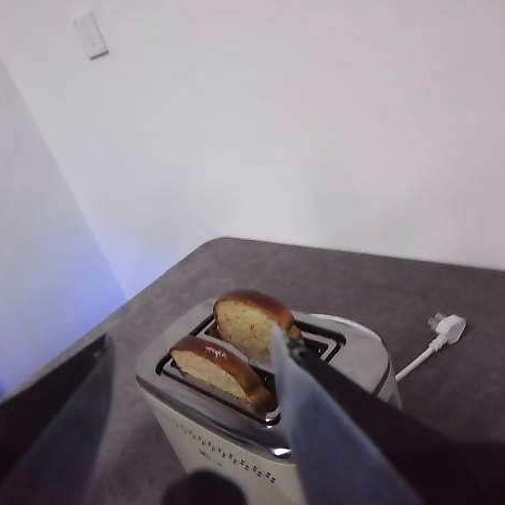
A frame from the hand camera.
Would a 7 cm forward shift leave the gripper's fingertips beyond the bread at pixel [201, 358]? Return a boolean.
False
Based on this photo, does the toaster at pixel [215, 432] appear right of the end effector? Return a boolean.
True
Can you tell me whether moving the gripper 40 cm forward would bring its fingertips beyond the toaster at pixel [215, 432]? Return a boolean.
True
